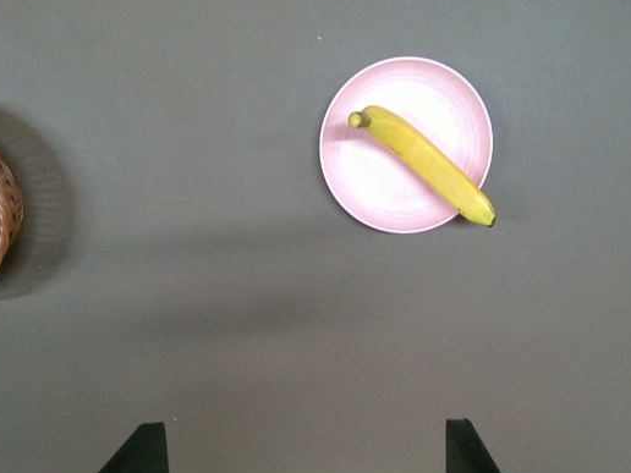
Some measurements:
Between the banana at (422, 164) and the spot at (488, 377), the lens is nearest to the banana at (422, 164).
The range from the camera to the plate at (366, 180) is 22.2 in.
Going straight from the plate at (366, 180) to the spot at (468, 73) covers 6.7 in.
For the spot at (468, 73) versus the spot at (202, 362), closer to the camera is the spot at (468, 73).
The spot at (292, 142) sits 22.5 in from the camera.
Seen from the camera, the spot at (380, 196) lies at a depth of 22.2 in.
The camera depth at the spot at (456, 81) is 20.9 in.
